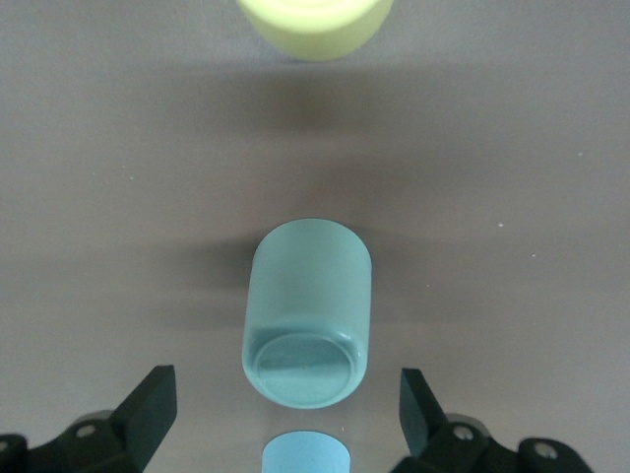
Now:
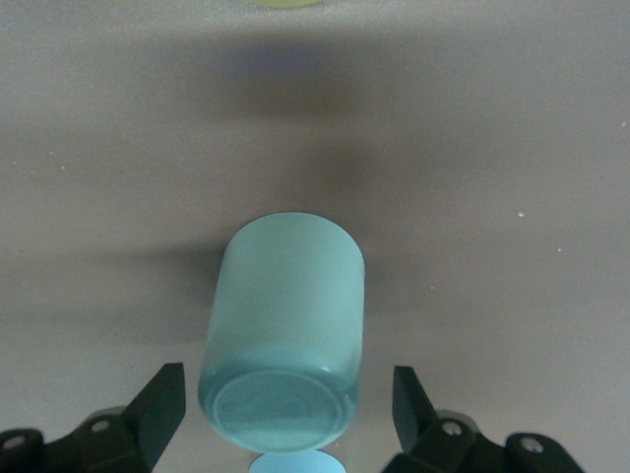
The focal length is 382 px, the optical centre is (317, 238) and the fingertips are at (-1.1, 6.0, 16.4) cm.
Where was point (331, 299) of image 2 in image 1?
[345, 284]
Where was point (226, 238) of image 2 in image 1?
[258, 239]
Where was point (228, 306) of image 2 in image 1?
[264, 289]
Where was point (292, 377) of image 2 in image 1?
[316, 338]
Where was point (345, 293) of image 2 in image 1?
[356, 281]
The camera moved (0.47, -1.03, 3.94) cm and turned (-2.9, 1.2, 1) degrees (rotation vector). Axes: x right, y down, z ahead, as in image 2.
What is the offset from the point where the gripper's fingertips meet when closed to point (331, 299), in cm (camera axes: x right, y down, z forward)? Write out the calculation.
In image 1: (345, 284)
Lens distortion: small
Without the rotation = (345, 284) rotated by (2.9, -1.2, -1) degrees = (337, 264)
Disparity in y = 264 - 299 = -35 px
Pixels from centre = 264 - 238 = 26 px
Depth = (focal length × move down - pixels from centre × move ahead) / disparity = (382 × (-1.03) - 26 × 3.94) / (-35) = (-393.46 - 102.44) / (-35) = -495.9 / (-35) = 14.2 cm
Right of the camera = (x - centre x) × depth / focal length = (331 - 317) × 14.2 / 382 = 0.5 cm
Down from the camera = (y - centre y) × depth / focal length = (299 - 238) × 14.2 / 382 = 2.3 cm
From the fingertips = (right, down, depth) - fingertips = (0.5, 2.3, 14.2) - (-1.1, 6.0, 16.4) = (1.6, -3.7, -2.2) cm
Between the fingers? no
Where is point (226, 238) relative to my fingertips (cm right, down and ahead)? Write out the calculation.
In image 1: (258, 239)
Lens distortion: small
Without the rotation = (258, 239) rotated by (2.9, -1.2, -1) degrees = (250, 221)
Disparity in x = 250 - 226 = 24 px
Pixels from centre = 250 - 317 = -67 px
Depth = (focal length × move right - pixels from centre × move ahead) / disparity = (382 × 0.47 - (-67) × 3.94) / 24 = (179.54 - (-263.98)) / 24 = 443.52 / 24 = 18.5 cm
Right of the camera = (x - centre x) × depth / focal length = (226 - 317) × 18.5 / 382 = -4.4 cm
Down from the camera = (y - centre y) × depth / focal length = (238 - 238) × 18.5 / 382 = 0.0 cm
From the fingertips = (right, down, depth) - fingertips = (-4.4, 0.0, 18.5) - (-1.1, 6.0, 16.4) = (-3.3, -6.0, 2.1) cm
Between the fingers? no
